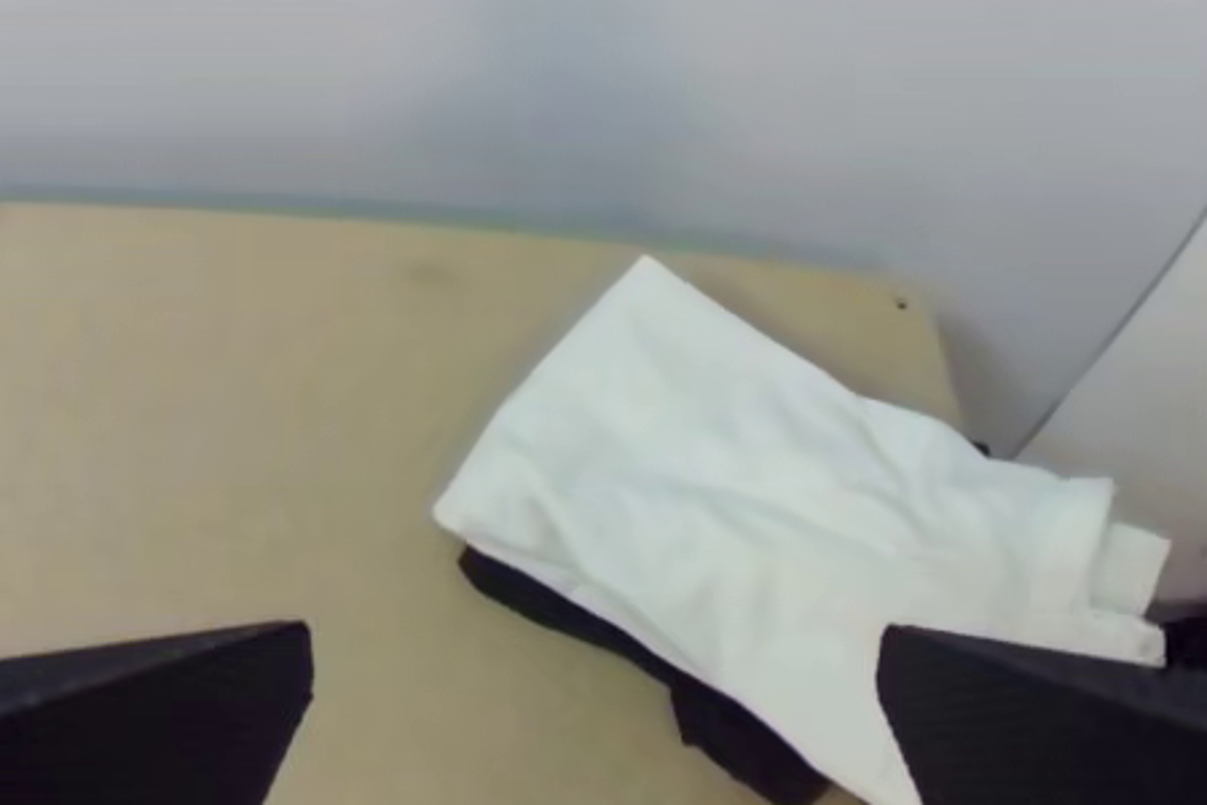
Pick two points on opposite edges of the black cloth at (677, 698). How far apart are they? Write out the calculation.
Actual size ≈ 18.1 cm
Endpoints: (482, 554), (815, 799)
Size in the image = sqrt((815 - 482)^2 + (799 - 554)^2) = 413 px
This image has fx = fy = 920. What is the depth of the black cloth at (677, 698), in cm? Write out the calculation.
Distance = focal length * actual size / size in the image = 920 * 18.1 / 413 = 40.3 cm
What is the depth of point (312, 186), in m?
0.588
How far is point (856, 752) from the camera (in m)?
0.336
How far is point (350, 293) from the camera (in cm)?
50.1
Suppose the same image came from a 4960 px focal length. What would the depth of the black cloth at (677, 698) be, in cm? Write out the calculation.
Distance = focal length * actual size / size in the image = 4960 * 18.1 / 413 = 217.4 cm
